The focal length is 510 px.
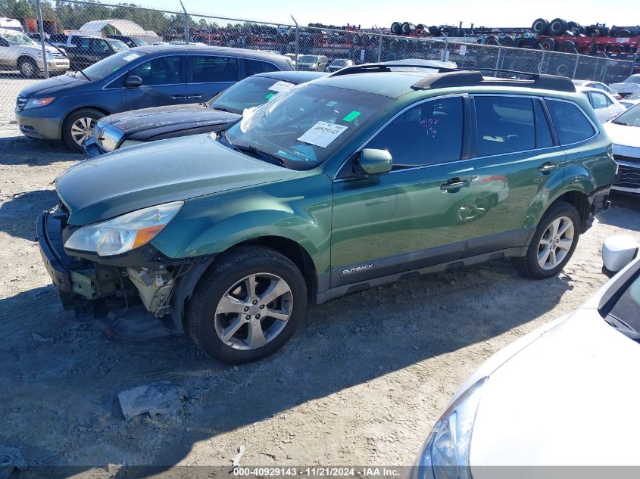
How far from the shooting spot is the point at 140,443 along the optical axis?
2721 mm

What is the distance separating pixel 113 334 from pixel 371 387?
5.46 feet

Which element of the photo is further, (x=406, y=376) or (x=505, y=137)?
(x=505, y=137)

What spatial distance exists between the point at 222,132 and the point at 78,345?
212 centimetres

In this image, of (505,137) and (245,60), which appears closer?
(505,137)

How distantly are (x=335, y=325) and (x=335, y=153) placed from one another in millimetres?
1340

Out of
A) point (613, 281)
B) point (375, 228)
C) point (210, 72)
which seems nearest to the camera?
point (613, 281)

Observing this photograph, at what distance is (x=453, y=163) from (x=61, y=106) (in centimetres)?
671

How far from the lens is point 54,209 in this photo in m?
3.72

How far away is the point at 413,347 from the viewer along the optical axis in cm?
376

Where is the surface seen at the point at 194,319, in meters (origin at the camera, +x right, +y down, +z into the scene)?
(-0.75, 0.48, 3.08)

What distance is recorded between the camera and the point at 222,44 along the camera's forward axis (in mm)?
19484

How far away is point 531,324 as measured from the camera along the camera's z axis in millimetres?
4234

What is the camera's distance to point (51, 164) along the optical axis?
7754mm

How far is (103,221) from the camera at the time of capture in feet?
9.80

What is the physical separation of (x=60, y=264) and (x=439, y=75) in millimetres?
3031

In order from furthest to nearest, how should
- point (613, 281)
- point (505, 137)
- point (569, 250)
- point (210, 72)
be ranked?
point (210, 72), point (569, 250), point (505, 137), point (613, 281)

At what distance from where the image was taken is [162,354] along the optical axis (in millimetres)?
3480

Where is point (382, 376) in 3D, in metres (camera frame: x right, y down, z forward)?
(0.41, 0.91, 3.41)

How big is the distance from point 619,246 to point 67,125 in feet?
26.5

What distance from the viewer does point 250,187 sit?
320 cm

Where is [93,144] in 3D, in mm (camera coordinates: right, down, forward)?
(-2786, -1174, 6320)

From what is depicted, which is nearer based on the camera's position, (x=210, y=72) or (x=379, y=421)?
(x=379, y=421)
